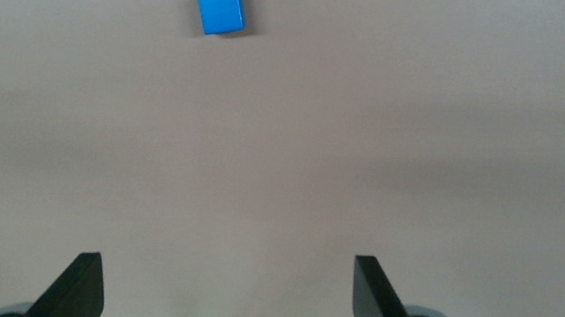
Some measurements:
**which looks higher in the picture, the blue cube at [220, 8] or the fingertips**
The blue cube at [220, 8] is higher in the picture.

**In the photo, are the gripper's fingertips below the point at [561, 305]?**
No.

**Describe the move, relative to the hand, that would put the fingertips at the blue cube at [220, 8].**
36 mm left, 142 mm up and 383 mm forward in the hand's frame.

